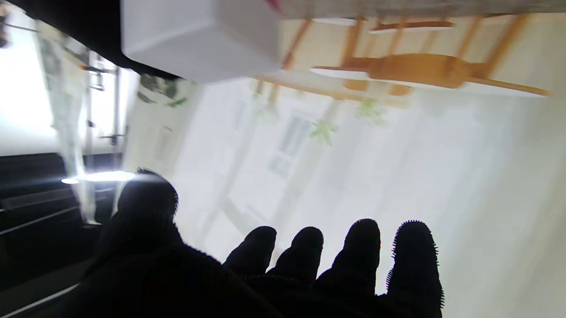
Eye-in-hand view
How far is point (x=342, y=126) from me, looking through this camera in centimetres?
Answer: ~51.3 cm
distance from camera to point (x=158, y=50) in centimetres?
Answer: ~10.8 cm
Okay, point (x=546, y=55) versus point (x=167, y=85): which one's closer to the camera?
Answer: point (x=546, y=55)
